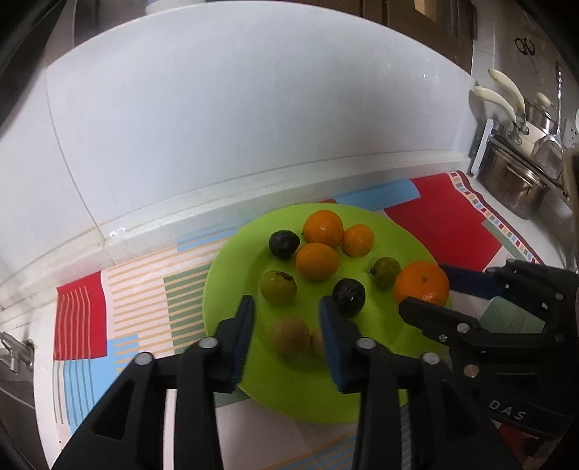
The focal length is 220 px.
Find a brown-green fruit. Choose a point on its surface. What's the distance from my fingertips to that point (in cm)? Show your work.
Where the fingertips would meet: pixel (286, 303), depth ≈ 13.1 cm
Brown-green fruit: pixel (278, 287), depth ≈ 16.8 cm
Ahead = object depth - fingertip depth = 16.8 - 13.1 = 3.7 cm
Right of the fingertips ≈ -0.6 cm
Down from the fingertips ≈ -0.2 cm
Distance = sqrt(ahead^2 + right^2 + down^2) = sqrt(3.7^2 + (-0.6)^2 + (-0.2)^2) = 3.8 cm
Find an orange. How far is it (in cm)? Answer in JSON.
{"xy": [423, 281], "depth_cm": 11.9}
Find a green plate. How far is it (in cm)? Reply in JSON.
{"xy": [296, 385], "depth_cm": 12.6}
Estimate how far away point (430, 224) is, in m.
0.257
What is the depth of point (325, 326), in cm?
9.5
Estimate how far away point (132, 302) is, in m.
0.176
